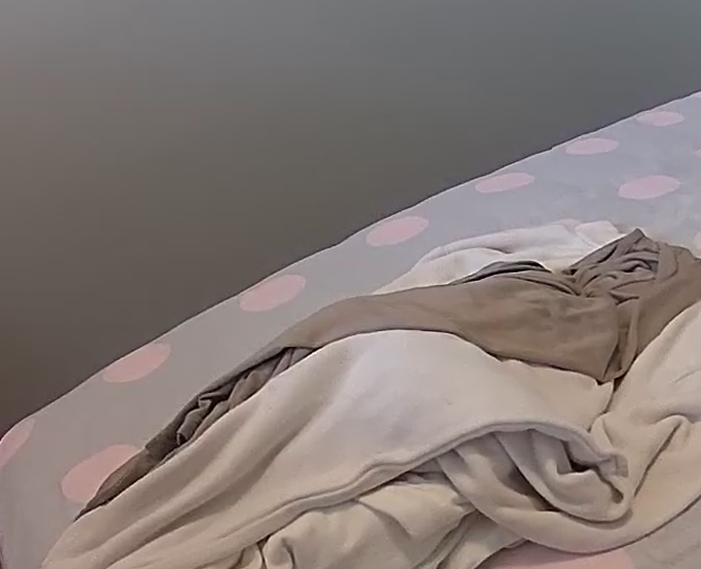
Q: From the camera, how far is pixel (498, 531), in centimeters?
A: 37.3
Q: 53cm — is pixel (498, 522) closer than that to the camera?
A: yes
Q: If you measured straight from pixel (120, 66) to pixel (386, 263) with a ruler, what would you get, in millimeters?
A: 958
